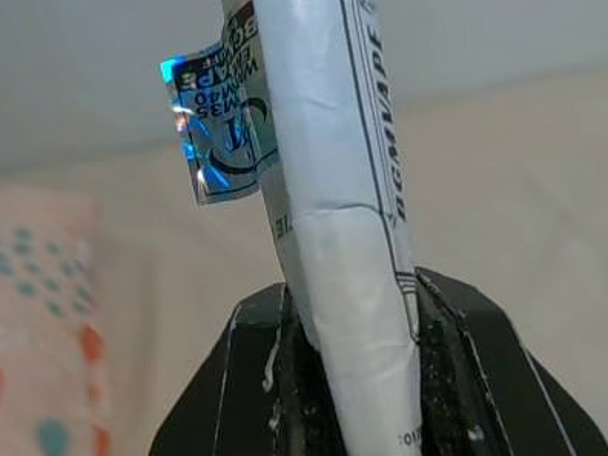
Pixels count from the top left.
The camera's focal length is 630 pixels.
Give me the depth of the printed white wrapper near (323, 128). Answer in a sentence.
From the lens, the printed white wrapper near (323, 128) is about 6.5 centimeters away.
Give me the range from the camera to the spot at pixel (17, 335). Answer in a sentence.
The camera is separated from the spot at pixel (17, 335) by 39.9 centimeters.
Of the two, the spot at pixel (275, 340) and the spot at pixel (578, 118), which one is farther back? Answer in a sentence.
Ranking the spot at pixel (275, 340) and the spot at pixel (578, 118) by depth, the farther comes out as the spot at pixel (578, 118).
Is the spot at pixel (69, 376) nearer to the camera than the spot at pixel (234, 395), or the other way round? Answer in a sentence.
Out of the spot at pixel (234, 395) and the spot at pixel (69, 376), closest to the camera is the spot at pixel (234, 395).
What depth does the camera see the spot at pixel (505, 446) at? Answer in a sentence.
In camera coordinates, the spot at pixel (505, 446) has a depth of 6.0 centimeters.
distance camera the spot at pixel (6, 340)
Answer in a sentence.
The depth of the spot at pixel (6, 340) is 38.9 centimeters.
how far between the printed white wrapper near (323, 128) and the spot at pixel (505, 446)
Answer in a sentence.
The printed white wrapper near (323, 128) and the spot at pixel (505, 446) are 3.6 centimeters apart.
What's the spatial distance between the spot at pixel (17, 335) and the spot at pixel (275, 340)? Answer in a sentence.
Between the spot at pixel (17, 335) and the spot at pixel (275, 340), the distance is 37.8 centimeters.
